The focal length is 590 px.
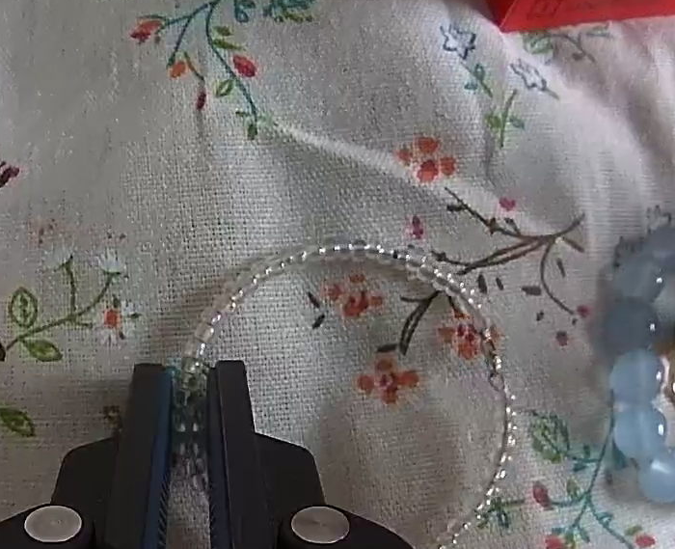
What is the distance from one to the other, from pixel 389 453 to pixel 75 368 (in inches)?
2.50

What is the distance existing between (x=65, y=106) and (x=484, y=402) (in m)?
0.110

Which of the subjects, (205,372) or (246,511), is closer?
(246,511)

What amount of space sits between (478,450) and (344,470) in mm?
28

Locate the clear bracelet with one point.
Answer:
(352,260)

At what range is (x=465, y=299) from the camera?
14.5 centimetres

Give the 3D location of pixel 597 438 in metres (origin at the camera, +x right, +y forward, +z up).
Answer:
(0.057, 0.143, -0.036)

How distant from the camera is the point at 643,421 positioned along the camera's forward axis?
0.145 metres

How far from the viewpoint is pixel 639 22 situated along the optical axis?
0.172 metres

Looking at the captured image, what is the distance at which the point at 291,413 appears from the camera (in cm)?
13.4

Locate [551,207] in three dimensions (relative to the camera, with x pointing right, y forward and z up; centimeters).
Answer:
(4.9, 15.4, 1.4)

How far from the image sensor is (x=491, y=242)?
14.9cm

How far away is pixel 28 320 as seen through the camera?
0.427 feet

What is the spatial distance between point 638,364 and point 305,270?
0.260ft

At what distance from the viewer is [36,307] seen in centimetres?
13.1

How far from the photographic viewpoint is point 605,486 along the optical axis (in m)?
0.140

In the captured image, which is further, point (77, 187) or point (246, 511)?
point (77, 187)
